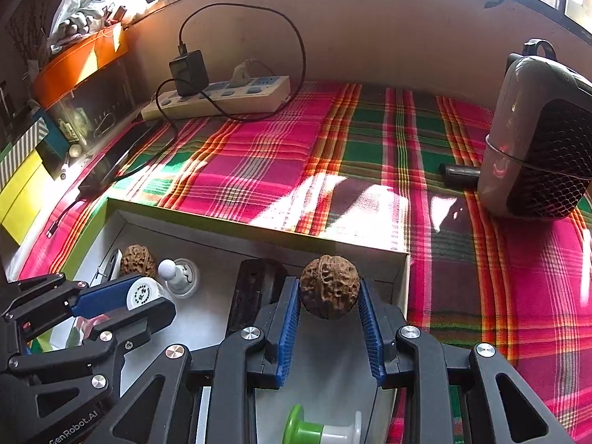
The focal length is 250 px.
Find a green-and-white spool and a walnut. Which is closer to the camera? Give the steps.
Green-and-white spool: pixel (306, 438), depth ≈ 7.5 cm
Walnut: pixel (329, 280), depth ≈ 10.7 cm
Compare the depths: 7.5 < 10.7
Closer to the camera: green-and-white spool
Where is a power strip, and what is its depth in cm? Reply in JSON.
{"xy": [263, 95], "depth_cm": 27.5}
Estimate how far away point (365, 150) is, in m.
0.23
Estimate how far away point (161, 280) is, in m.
0.15
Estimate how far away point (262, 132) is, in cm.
26.2
